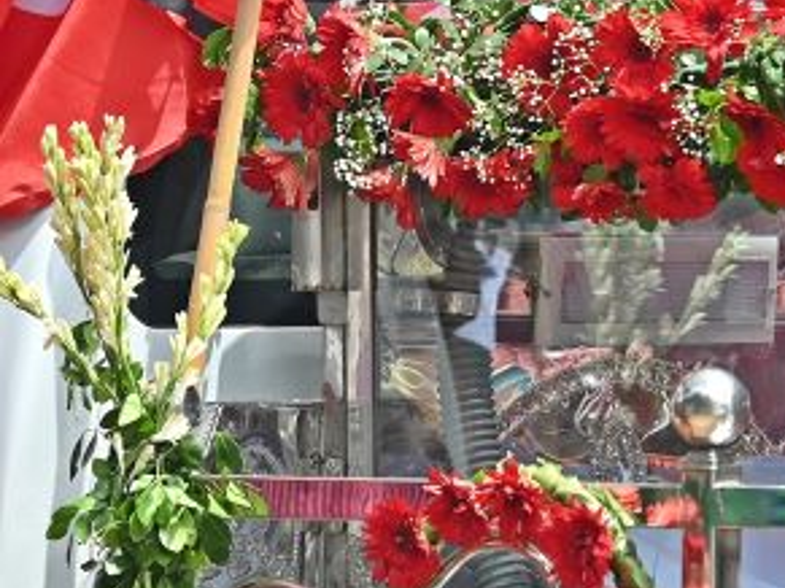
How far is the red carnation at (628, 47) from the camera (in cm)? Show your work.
Edge pixels: (600, 21), (658, 93)
True size ≈ 16.5 cm
Apparent size = √((658 - 600)² + (93 - 21)²) = 92 px
Focal length ≈ 6880 px
Depth = focal length × true size / apparent size = 6880 × 16.5 / 92 = 1233.9 cm
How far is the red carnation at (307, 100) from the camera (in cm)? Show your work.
Edge pixels: (306, 53), (306, 148)
True size ≈ 17.6 cm
Apparent size = 148 - 53 = 95 px
Depth = focal length × true size / apparent size = 6880 × 17.6 / 95 = 1274.6 cm
